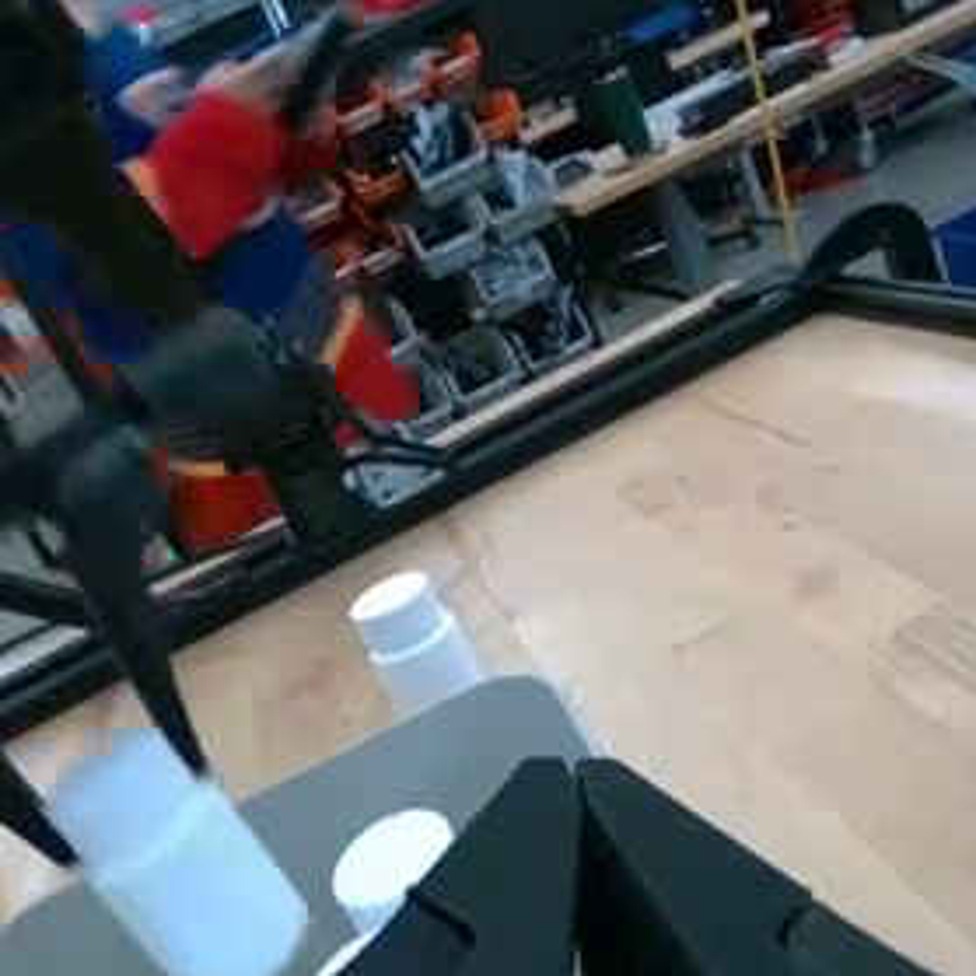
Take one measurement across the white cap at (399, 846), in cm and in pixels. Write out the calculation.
Actual size ≈ 3.3 cm
Edges: (347, 909), (428, 812)
Size in the image = √((428 - 347)² + (909 - 812)²) = 126 px
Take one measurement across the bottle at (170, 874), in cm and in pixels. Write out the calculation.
Actual size ≈ 3.9 cm
Edges: (116, 918), (239, 820)
Size in the image = √((239 - 116)² + (918 - 820)²) = 157 px
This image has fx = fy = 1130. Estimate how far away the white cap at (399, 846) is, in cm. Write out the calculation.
Depth = focal length × actual size / size in the image = 1130 × 3.3 / 126 = 29.6 cm
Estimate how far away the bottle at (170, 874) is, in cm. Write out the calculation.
Depth = focal length × actual size / size in the image = 1130 × 3.9 / 157 = 28.1 cm
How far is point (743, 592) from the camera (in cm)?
49.3
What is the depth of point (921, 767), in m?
0.35
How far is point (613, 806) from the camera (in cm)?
9.2
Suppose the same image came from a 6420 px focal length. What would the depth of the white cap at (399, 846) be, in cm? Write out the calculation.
Depth = focal length × actual size / size in the image = 6420 × 3.3 / 126 = 168.1 cm
